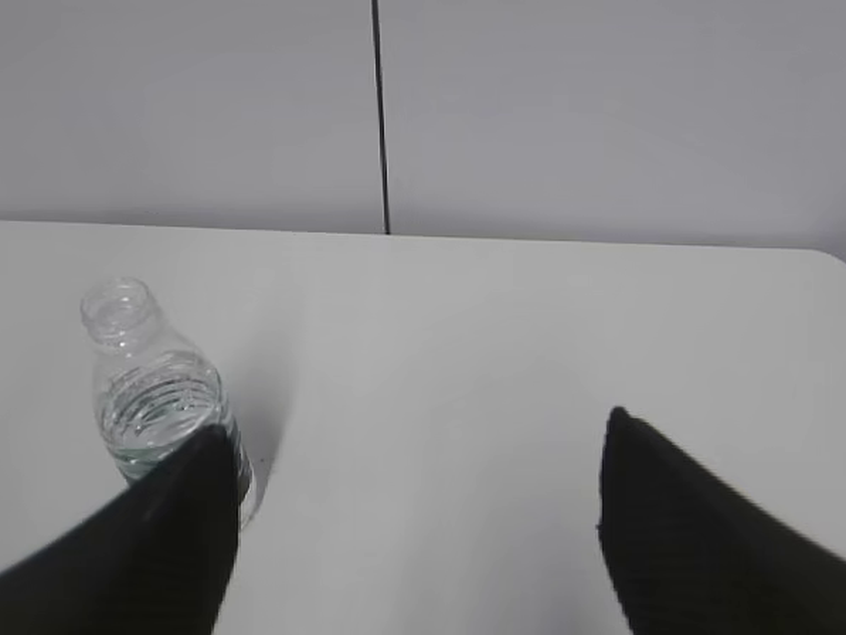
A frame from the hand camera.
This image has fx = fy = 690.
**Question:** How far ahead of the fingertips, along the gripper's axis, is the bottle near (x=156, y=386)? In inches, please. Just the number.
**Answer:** 7.3

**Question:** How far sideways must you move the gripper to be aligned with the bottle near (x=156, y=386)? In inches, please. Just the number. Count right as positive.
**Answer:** -4.7

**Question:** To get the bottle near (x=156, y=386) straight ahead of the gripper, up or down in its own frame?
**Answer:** down

